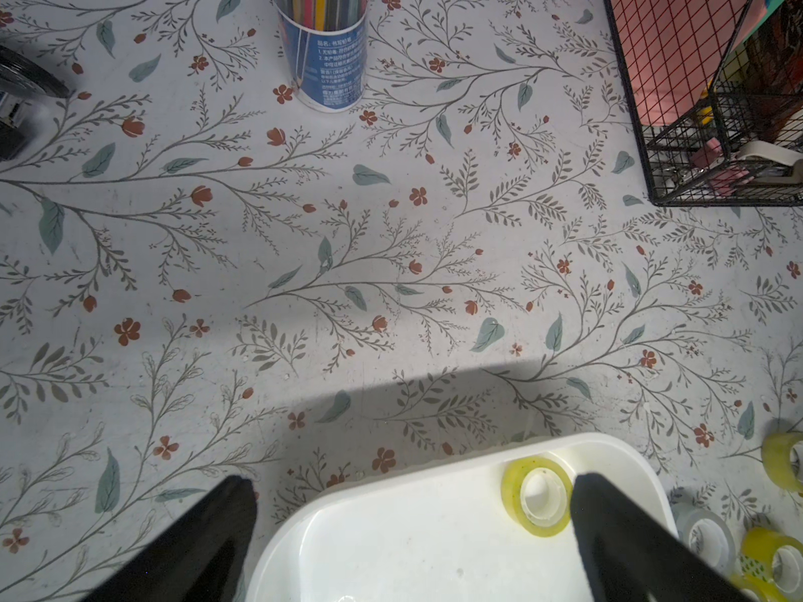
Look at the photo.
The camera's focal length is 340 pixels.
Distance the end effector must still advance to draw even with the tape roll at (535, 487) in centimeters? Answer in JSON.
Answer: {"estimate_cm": 10.4}
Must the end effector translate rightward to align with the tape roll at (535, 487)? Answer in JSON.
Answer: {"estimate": true}
